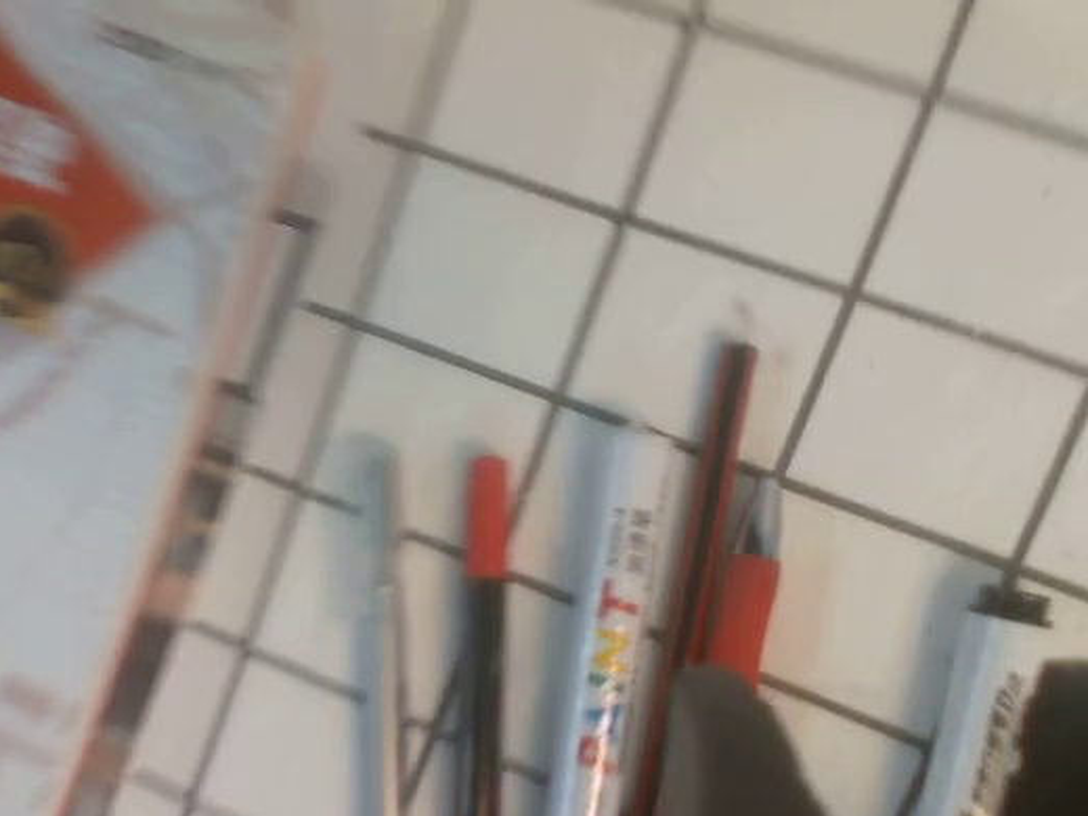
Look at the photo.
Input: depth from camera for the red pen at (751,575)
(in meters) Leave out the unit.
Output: 0.256
